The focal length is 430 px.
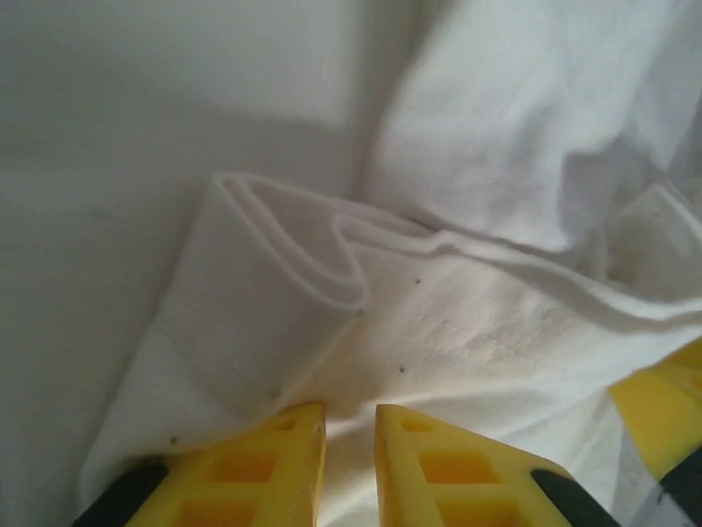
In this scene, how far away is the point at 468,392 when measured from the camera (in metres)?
0.125

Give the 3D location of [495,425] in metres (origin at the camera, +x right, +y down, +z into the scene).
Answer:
(0.048, 0.050, 0.136)

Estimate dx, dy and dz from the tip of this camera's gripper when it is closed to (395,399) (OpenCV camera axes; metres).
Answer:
(0.012, 0.000, 0.017)

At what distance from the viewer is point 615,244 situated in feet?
0.504

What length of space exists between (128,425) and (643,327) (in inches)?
6.02

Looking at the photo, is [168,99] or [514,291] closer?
[168,99]

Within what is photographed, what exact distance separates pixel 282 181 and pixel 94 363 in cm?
4.1

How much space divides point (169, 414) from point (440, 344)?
7.0 cm

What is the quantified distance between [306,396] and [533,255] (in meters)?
0.077

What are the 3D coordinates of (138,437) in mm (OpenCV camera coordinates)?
(-32, 26, 66)

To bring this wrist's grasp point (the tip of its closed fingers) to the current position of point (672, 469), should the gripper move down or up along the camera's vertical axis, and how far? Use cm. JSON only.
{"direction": "down", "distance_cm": 3.3}

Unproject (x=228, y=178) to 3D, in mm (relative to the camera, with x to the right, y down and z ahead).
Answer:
(-18, -14, 69)

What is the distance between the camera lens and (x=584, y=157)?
139mm

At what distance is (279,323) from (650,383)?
5.66 inches

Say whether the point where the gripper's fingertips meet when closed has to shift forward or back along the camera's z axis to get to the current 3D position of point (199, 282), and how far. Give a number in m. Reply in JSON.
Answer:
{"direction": "back", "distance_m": 0.022}

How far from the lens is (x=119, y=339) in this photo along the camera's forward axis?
6.5 cm

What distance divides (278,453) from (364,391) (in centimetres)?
3.8

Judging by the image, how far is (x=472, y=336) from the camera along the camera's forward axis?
0.118 meters

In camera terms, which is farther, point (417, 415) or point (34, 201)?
point (417, 415)

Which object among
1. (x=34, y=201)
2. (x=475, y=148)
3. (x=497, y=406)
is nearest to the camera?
(x=34, y=201)

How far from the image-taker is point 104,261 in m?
0.061

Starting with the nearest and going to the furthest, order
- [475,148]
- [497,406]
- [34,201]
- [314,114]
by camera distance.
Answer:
[34,201], [314,114], [475,148], [497,406]

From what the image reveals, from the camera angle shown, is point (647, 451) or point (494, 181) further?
point (647, 451)

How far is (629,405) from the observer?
0.158m

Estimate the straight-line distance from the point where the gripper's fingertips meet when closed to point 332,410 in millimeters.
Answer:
7

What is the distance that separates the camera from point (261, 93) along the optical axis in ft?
0.225

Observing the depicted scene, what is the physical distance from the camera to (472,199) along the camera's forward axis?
0.110 m
